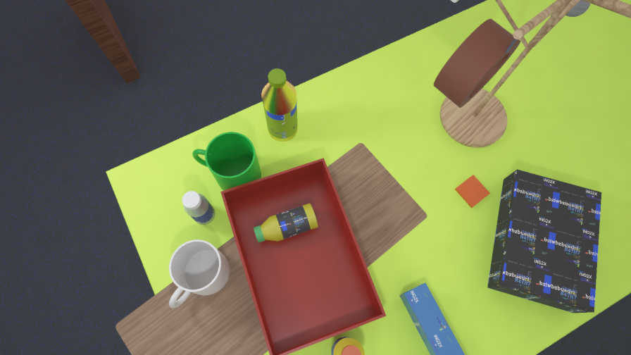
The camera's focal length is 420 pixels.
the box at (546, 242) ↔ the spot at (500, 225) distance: 8.4 cm
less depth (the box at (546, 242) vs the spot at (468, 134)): the box at (546, 242)
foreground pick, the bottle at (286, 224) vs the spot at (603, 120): the bottle at (286, 224)
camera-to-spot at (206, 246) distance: 75.8 cm
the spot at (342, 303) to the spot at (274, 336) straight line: 13.5 cm
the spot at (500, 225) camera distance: 80.7 cm
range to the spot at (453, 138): 88.1 cm
